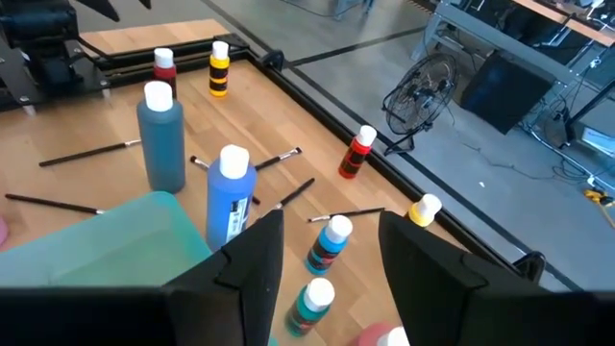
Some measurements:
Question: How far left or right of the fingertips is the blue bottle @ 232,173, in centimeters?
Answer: left 8.3 cm

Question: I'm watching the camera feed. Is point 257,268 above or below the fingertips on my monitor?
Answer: below

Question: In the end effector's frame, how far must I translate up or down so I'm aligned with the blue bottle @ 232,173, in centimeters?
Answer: down 5.4 cm

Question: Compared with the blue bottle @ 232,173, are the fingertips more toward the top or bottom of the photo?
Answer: bottom

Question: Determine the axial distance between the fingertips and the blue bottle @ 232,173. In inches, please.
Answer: 7.4 in

